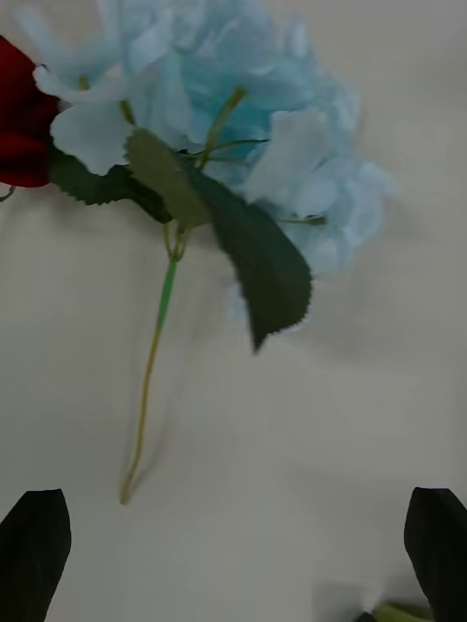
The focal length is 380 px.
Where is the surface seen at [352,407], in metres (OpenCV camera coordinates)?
(0.076, 0.059, 0.235)

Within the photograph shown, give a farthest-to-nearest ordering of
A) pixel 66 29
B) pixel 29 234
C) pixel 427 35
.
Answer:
pixel 29 234 → pixel 66 29 → pixel 427 35

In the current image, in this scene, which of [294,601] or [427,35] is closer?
[427,35]

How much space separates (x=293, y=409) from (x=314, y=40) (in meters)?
0.21

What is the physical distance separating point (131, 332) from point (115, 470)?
11.1cm

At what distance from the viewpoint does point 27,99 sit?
0.20 m

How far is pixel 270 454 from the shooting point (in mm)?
254

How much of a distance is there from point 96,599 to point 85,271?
0.920 ft

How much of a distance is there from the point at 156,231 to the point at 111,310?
62 millimetres

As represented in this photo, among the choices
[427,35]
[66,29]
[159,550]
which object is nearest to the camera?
[427,35]

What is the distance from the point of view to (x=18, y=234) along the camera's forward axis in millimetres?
259

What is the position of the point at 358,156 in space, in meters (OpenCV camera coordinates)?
(0.069, -0.083, 0.202)

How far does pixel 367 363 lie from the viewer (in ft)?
0.74

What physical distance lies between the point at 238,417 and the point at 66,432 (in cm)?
13.6

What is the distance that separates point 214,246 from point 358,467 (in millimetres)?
167

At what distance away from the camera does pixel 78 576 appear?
1.051 ft

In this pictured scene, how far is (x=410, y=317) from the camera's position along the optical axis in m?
0.22

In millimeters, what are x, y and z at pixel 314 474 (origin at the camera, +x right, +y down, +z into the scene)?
(57, 107, 250)

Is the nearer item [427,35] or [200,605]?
[427,35]

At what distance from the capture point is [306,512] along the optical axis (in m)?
0.26

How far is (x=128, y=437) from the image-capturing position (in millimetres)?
276

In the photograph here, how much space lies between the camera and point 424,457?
9.11 inches
